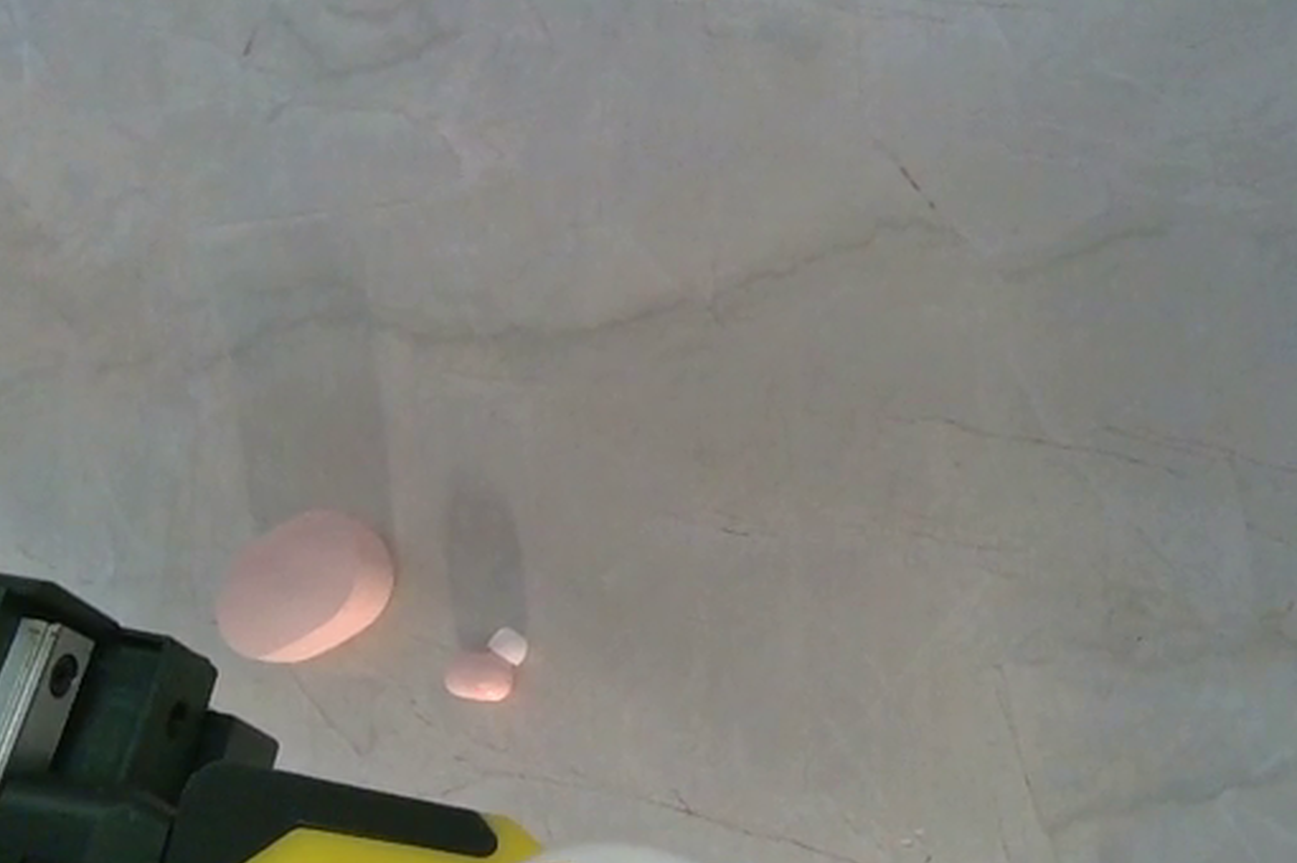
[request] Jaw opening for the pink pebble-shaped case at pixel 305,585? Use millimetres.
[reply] 43 millimetres
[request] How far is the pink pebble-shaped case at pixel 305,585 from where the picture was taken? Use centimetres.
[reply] 31.6 centimetres
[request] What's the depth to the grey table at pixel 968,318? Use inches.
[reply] 10.9 inches
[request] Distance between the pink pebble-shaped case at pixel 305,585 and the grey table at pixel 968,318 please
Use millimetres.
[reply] 214 millimetres
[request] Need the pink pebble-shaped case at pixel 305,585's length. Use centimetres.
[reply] 6.1 centimetres
